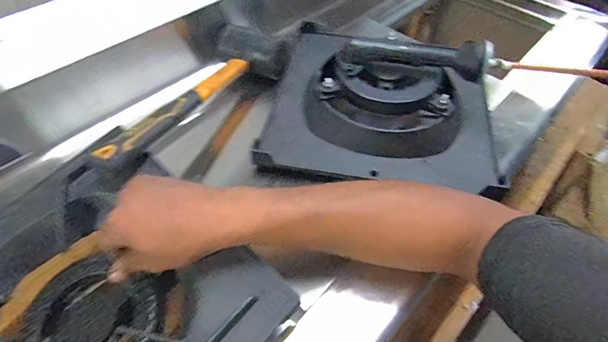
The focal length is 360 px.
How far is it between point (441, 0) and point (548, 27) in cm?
26.4

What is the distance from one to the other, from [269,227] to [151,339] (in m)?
0.16

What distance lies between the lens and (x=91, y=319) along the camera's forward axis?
1.204ft

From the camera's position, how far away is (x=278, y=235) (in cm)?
31.1

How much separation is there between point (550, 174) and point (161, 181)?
2.858 feet

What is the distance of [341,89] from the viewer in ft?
1.48

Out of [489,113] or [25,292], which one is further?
[489,113]

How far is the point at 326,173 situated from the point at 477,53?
22.5 centimetres

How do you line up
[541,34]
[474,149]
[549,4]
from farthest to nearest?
[541,34]
[549,4]
[474,149]

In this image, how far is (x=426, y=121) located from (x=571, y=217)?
1.24 meters

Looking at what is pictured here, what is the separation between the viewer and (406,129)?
0.45m

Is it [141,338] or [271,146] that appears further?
[271,146]

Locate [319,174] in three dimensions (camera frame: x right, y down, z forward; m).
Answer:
(0.019, 0.004, 0.437)

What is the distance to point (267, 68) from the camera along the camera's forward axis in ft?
1.78

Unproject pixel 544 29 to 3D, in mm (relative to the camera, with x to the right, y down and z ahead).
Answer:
(531, -312, 787)

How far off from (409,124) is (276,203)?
0.22 m

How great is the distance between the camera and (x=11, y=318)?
1.182ft

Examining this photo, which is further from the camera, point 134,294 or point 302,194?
point 134,294

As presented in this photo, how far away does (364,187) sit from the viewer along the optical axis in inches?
13.13

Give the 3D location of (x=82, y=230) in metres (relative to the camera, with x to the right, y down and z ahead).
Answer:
(-0.232, 0.062, 0.392)

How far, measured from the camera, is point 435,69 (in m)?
0.46

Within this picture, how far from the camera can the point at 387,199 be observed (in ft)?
1.07

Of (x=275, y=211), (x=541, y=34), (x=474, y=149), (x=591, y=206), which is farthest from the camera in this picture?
(x=591, y=206)
